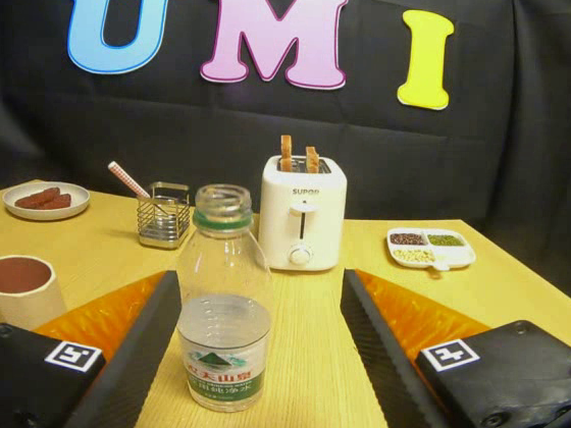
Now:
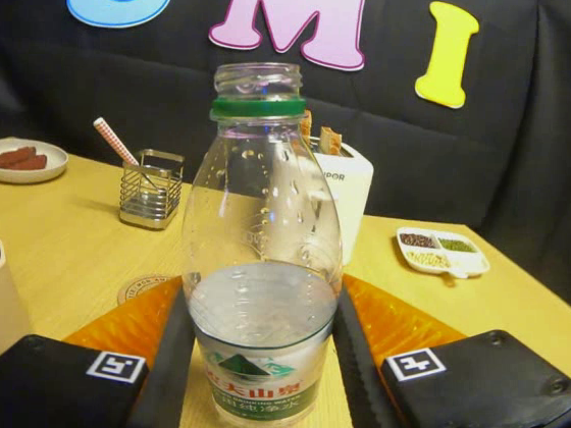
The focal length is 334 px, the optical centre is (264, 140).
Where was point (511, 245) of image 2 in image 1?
[512, 235]
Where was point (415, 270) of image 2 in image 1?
[402, 266]
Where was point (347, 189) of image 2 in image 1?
[324, 201]
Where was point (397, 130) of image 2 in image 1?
[385, 138]
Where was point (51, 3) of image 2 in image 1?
[53, 54]
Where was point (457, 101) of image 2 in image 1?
[441, 103]
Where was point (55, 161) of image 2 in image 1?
[78, 199]
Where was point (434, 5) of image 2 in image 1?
[408, 14]
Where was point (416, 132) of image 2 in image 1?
[404, 138]
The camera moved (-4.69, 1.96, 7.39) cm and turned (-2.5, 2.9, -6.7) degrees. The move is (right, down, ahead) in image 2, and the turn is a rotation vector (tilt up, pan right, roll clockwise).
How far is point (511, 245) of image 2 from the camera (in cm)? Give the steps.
In image 1: (512, 235)
Lens distortion: too large to triangulate
Depth: about 75.9 cm
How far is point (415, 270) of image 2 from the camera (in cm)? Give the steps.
In image 1: (402, 266)
Lens distortion: too large to triangulate
Depth: about 42.9 cm
